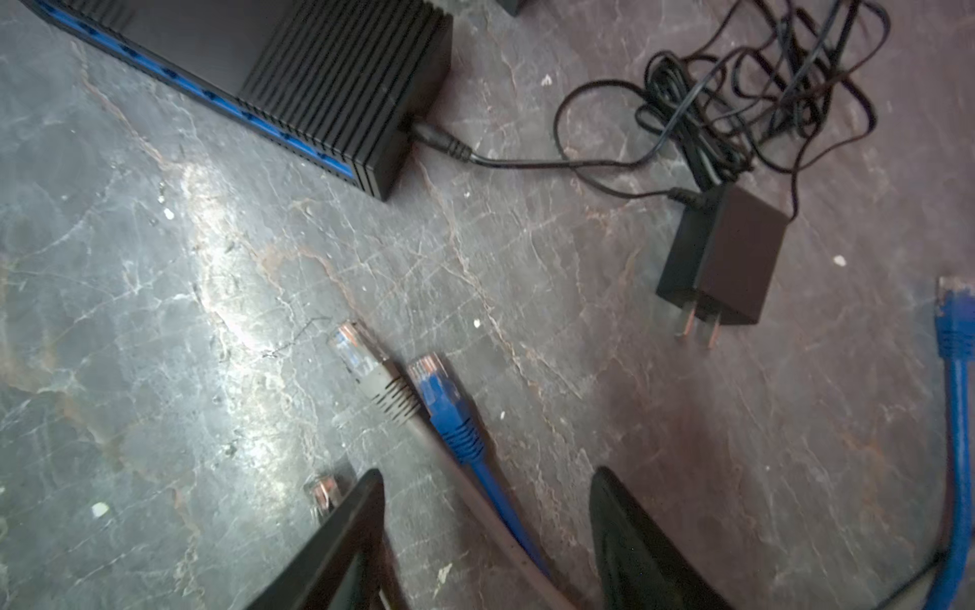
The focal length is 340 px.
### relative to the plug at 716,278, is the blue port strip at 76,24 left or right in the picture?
left

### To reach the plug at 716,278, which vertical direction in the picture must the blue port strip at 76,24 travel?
down

